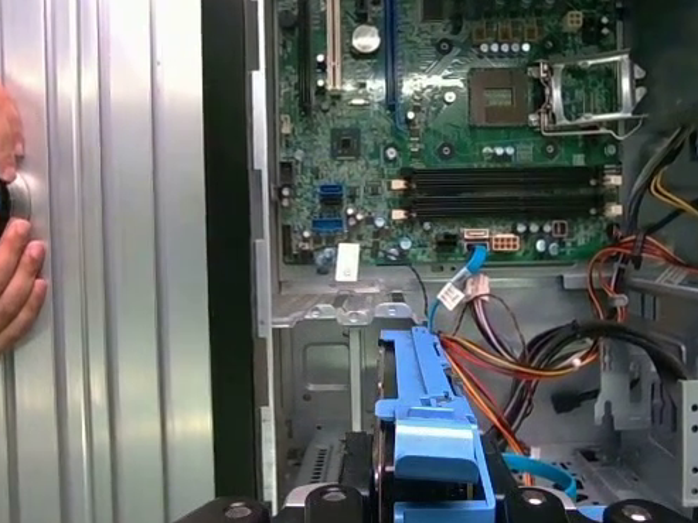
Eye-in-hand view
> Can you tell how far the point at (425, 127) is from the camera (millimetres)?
397 mm
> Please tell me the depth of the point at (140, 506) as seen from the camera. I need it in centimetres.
44.4 cm
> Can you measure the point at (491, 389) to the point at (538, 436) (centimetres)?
5.5 cm
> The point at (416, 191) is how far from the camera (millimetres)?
396 mm
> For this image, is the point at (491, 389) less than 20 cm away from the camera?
no
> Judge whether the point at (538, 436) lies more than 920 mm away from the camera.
no
